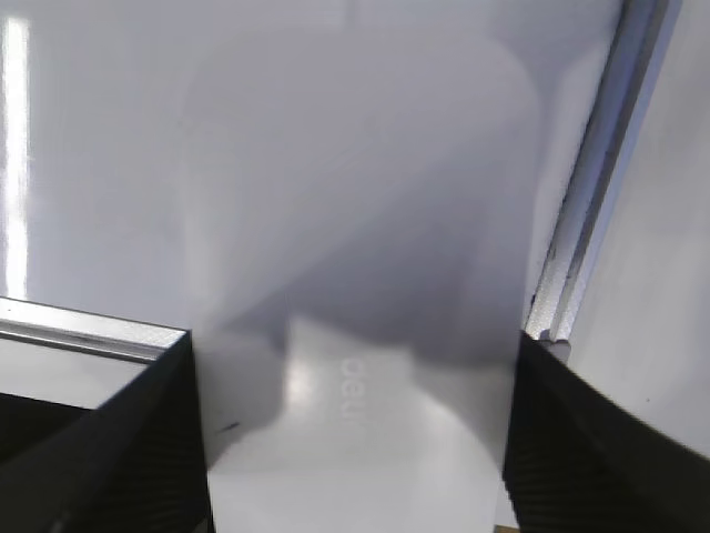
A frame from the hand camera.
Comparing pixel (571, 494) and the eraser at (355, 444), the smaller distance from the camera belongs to pixel (571, 494).
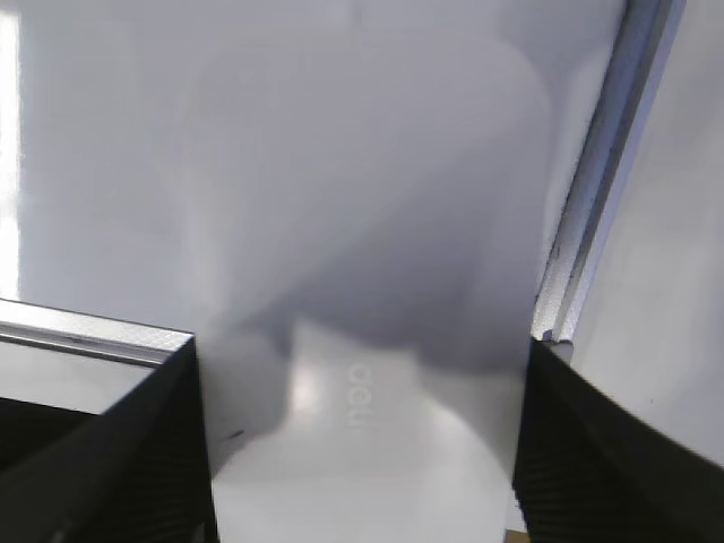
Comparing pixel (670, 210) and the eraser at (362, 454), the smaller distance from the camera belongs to the eraser at (362, 454).
